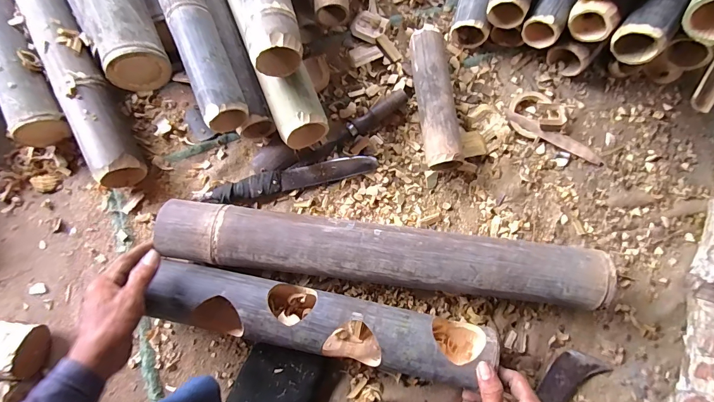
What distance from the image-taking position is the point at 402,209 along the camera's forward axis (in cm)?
57.3

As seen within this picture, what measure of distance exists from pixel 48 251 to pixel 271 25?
19.10 inches

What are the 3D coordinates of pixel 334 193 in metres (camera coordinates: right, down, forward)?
(-0.036, -0.012, 0.577)

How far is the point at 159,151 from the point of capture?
589mm

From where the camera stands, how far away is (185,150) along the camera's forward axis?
1.938ft

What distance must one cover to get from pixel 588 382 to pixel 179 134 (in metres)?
0.730

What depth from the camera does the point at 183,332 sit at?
541 mm

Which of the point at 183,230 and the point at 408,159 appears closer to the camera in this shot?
the point at 183,230

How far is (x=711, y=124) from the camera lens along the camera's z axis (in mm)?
584

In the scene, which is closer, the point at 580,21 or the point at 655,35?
the point at 655,35

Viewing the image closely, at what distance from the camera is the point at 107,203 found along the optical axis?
574mm

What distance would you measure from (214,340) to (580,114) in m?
0.677

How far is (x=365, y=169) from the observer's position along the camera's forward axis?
22.87 inches

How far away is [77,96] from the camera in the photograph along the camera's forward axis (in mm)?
531

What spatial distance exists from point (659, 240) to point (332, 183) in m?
0.515

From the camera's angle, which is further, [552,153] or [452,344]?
[552,153]

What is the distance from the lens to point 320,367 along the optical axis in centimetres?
51.2

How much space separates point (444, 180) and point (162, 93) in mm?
487

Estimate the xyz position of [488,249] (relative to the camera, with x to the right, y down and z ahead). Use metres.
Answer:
(0.177, 0.065, 0.486)

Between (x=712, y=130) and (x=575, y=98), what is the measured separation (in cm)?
22.5

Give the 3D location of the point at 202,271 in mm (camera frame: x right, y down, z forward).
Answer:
(-211, 97, 499)
